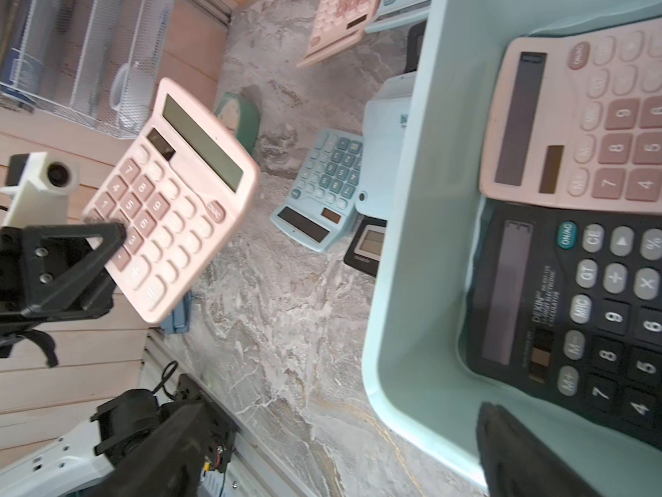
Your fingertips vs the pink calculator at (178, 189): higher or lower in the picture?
Lower.
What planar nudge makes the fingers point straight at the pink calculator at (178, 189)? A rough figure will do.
Left: 13 cm and up: 1 cm.
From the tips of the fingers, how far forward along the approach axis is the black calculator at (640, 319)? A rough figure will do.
8 cm.
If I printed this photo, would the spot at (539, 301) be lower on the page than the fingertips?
No.
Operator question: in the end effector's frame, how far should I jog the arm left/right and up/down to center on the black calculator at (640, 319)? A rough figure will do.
Right: 17 cm and down: 3 cm.
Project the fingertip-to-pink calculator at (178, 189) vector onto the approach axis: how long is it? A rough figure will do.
18 cm.
